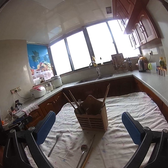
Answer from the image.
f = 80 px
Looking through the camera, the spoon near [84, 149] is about 25.5 cm away.
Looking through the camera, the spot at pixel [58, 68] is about 252.0 cm away.
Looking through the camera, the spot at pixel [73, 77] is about 221.4 cm away.
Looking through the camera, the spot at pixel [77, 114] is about 38.4 cm away.
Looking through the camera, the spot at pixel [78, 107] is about 41.0 cm away.
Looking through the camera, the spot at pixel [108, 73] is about 181.1 cm away.
